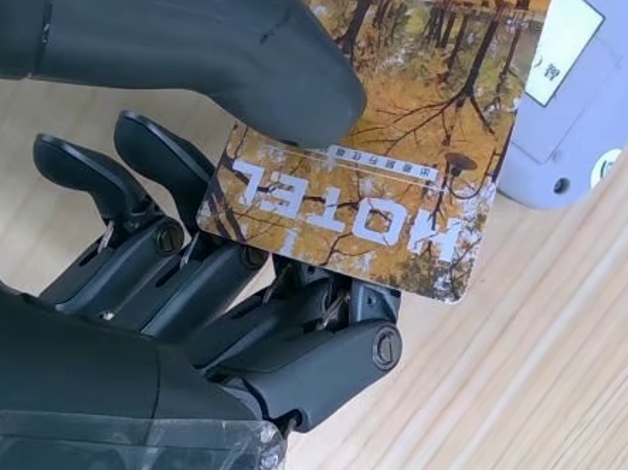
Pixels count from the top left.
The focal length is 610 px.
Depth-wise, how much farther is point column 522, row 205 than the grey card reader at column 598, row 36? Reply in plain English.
Point column 522, row 205 is farther from the camera than the grey card reader at column 598, row 36 by 0.035 m.
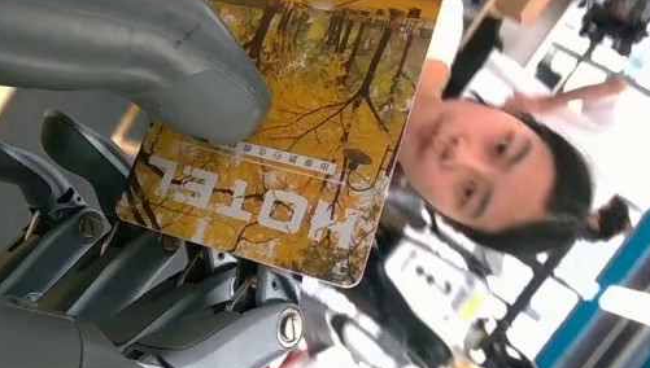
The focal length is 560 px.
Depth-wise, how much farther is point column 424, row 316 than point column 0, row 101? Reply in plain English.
Point column 424, row 316 is farther from the camera than point column 0, row 101 by 1.295 m.
